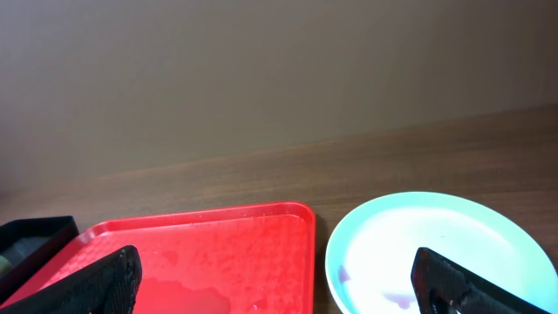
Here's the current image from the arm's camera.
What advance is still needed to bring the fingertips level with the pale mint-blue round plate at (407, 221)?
19.5 centimeters
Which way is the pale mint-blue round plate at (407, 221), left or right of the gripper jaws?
Right
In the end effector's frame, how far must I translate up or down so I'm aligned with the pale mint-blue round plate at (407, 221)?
13.3 centimeters down
